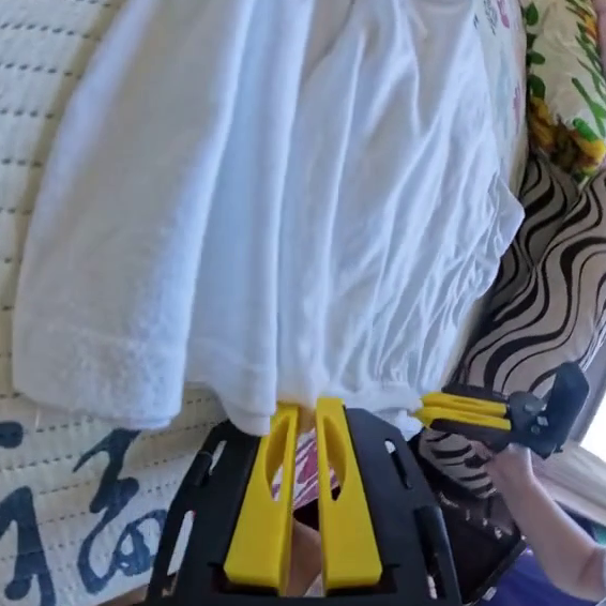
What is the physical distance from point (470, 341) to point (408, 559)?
0.801 meters

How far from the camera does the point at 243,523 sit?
0.196 ft

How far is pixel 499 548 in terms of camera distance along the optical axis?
43.3 centimetres

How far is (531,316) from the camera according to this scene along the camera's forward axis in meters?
0.612

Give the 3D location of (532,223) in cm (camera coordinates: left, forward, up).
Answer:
(-70.7, 79.6, 30.3)

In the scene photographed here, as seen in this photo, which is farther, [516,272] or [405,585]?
[516,272]

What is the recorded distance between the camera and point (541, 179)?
0.789 metres

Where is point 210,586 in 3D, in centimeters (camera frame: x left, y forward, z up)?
(2.1, 4.2, -5.8)

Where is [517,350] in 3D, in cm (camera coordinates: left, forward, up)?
(-50.6, 60.0, -8.1)

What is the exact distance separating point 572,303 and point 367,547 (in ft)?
2.730

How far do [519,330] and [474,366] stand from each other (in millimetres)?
145

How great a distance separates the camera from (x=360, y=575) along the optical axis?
45 millimetres

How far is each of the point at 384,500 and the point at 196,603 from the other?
0.176 feet

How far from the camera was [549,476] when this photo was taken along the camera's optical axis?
67.8cm

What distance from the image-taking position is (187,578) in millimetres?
43

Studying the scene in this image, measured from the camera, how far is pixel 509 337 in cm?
62.8

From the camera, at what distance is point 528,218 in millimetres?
802

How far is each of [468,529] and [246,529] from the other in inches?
29.32
